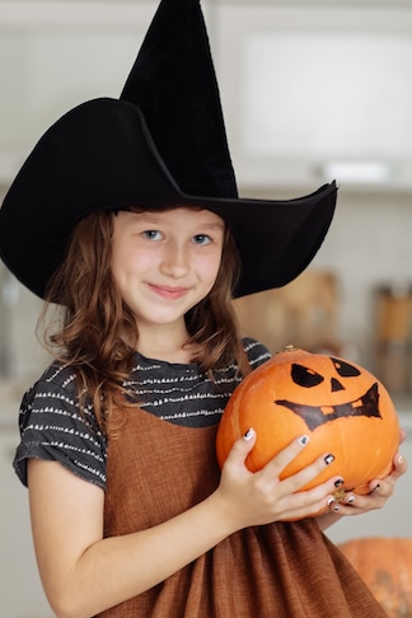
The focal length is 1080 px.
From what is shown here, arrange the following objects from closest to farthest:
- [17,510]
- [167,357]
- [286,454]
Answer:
[286,454] → [167,357] → [17,510]

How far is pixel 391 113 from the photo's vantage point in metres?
2.99

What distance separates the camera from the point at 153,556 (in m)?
1.13

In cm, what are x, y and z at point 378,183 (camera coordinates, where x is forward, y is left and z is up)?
(299, -48, 35)

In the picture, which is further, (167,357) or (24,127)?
(24,127)

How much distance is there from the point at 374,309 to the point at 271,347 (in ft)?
1.28

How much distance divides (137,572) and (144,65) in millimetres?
555

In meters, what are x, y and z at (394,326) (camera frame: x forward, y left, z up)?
(3.29, -0.57, -0.05)

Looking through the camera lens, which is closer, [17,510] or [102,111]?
[102,111]

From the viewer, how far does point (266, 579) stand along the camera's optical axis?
1.18 metres

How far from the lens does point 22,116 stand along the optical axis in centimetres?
298

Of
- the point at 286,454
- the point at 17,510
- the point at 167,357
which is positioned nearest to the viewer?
the point at 286,454

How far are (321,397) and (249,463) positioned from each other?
10cm

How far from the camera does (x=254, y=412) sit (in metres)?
1.15

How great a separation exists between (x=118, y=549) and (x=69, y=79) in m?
2.06

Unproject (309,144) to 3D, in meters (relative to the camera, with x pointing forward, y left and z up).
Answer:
(2.99, -0.29, 0.46)

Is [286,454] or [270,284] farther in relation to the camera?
[270,284]

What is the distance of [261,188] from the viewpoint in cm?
333

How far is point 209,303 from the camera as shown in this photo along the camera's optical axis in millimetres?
1456

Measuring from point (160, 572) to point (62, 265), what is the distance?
43 centimetres

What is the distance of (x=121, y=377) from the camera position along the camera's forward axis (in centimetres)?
126

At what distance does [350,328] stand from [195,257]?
2197 millimetres

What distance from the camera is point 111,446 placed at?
4.02ft
